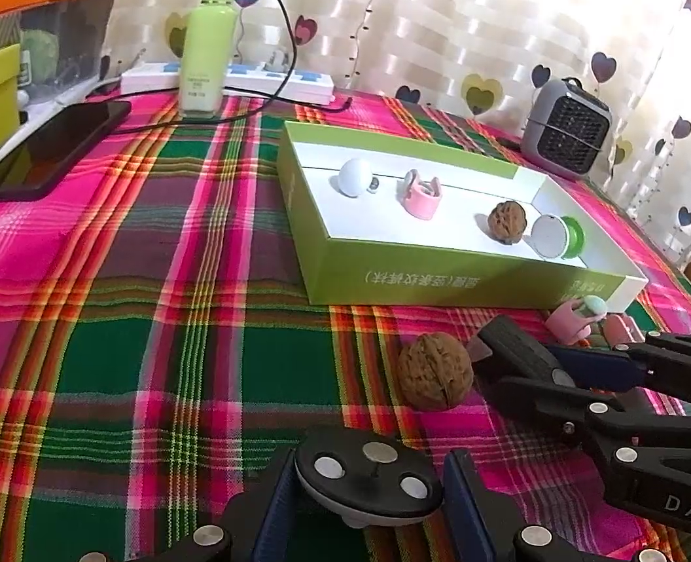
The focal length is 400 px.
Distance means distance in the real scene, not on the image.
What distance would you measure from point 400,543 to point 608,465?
0.233 ft

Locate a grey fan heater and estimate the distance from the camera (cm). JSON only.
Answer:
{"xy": [567, 127], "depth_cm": 46.2}

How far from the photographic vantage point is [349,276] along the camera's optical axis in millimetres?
171

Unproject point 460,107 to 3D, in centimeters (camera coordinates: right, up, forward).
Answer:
(19.0, 30.8, 63.6)

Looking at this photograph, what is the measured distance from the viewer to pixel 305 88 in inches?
17.09

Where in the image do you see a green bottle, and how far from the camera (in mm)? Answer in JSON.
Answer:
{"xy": [205, 42], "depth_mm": 300}

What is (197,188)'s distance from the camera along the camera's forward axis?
0.241m

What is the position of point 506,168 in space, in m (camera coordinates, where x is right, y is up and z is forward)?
(0.136, 0.103, 0.324)

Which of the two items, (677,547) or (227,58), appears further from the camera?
(227,58)

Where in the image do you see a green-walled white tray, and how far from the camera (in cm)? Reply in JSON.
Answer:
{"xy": [436, 284], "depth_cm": 18.7}

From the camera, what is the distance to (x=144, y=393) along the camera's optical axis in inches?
5.04

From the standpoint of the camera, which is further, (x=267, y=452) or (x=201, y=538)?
(x=267, y=452)

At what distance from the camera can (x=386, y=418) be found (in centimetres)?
14.3

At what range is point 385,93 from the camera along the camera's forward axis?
22.83 inches

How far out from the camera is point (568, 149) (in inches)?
18.86

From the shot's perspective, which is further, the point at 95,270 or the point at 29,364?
the point at 95,270

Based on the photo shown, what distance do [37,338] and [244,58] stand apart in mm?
558

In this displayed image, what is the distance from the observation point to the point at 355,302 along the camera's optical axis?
0.183 m

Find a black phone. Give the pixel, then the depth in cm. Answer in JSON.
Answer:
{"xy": [50, 150], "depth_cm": 23.8}

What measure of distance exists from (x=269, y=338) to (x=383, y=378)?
49 millimetres

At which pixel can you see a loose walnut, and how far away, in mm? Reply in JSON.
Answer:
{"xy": [431, 371], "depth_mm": 142}

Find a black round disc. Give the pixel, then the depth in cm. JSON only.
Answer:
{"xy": [369, 475], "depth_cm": 10.0}

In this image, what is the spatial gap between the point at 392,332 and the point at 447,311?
0.125 feet
